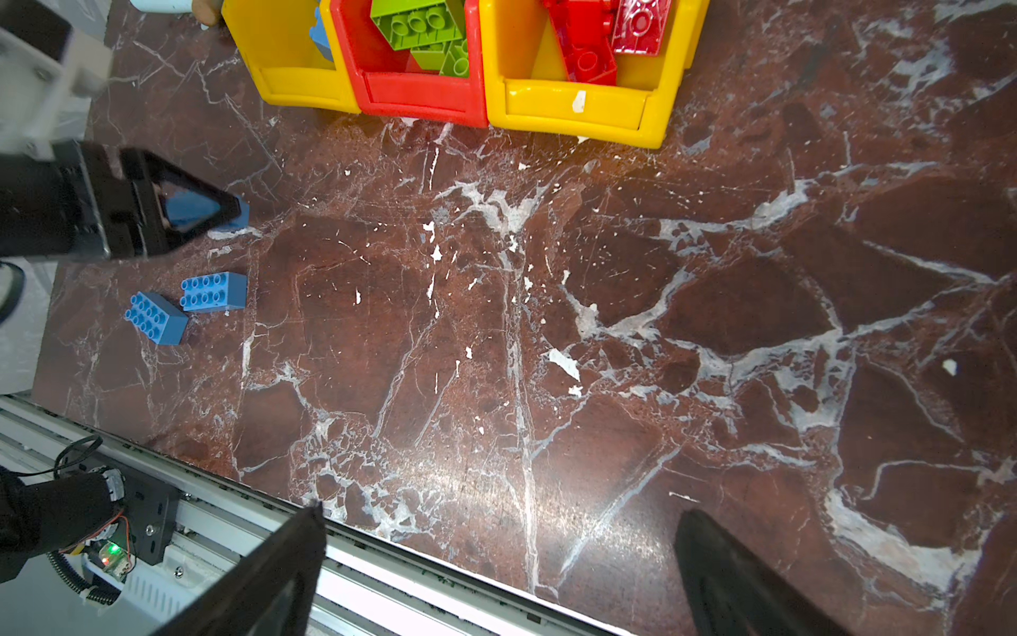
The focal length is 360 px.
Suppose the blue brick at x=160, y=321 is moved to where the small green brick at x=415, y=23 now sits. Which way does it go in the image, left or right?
Right
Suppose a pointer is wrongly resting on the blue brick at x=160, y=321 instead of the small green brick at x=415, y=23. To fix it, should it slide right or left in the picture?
Right
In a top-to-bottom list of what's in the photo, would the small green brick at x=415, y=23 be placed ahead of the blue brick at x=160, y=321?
Yes
